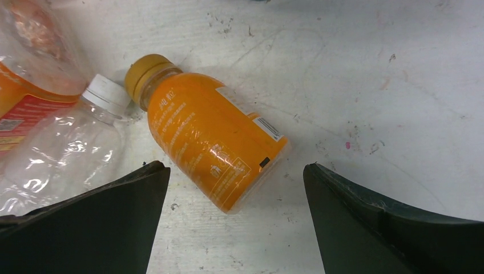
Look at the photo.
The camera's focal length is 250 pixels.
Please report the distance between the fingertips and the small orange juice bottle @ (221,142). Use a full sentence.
Measured at the fingertips, my distance to the small orange juice bottle @ (221,142) is 20 millimetres.
